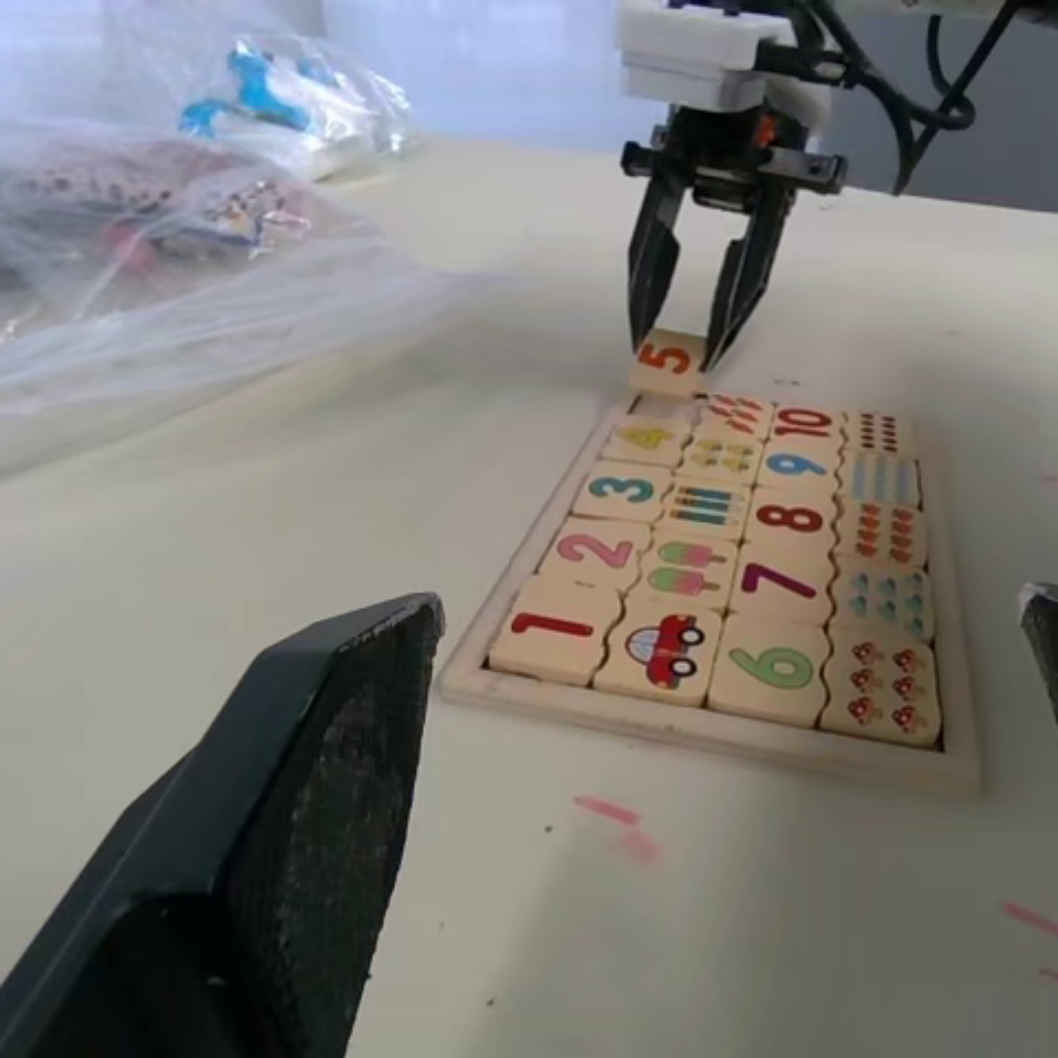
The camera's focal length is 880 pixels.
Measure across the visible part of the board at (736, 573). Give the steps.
True span: about 13.2 cm
Edge pixels: (528, 533), (963, 617)
Apparent span = sqrt((963 - 528)^2 + (617 - 533)^2) = 443 px
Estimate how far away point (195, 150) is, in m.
0.494
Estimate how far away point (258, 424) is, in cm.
33.2
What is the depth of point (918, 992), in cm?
15.9
